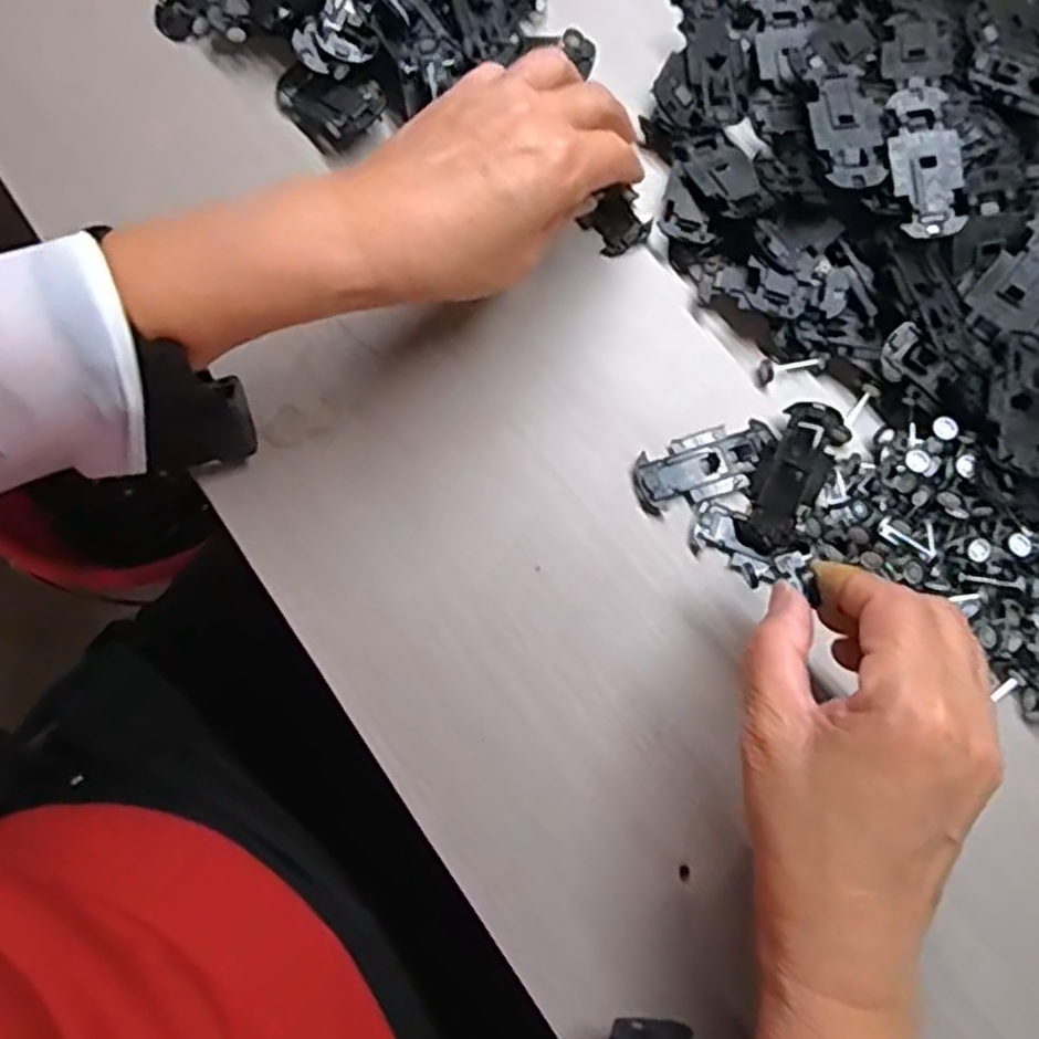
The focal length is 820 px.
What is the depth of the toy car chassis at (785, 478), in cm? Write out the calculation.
Opposite edges: (827, 406), (753, 550)
True size ≈ 7.1 cm
Size in pixels = √((827 - 753)² + (550 - 406)²) = 162 px
Depth = focal length × true size / size in pixels = 820 × 7.1 / 162 = 35.9 cm
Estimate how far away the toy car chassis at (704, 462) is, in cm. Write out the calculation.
Opposite edges: (630, 479), (776, 439)
True size ≈ 6.8 cm
Size in pixels = √((776 - 630)² + (479 - 439)²) = 151 px
Depth = focal length × true size / size in pixels = 820 × 6.8 / 151 = 36.9 cm
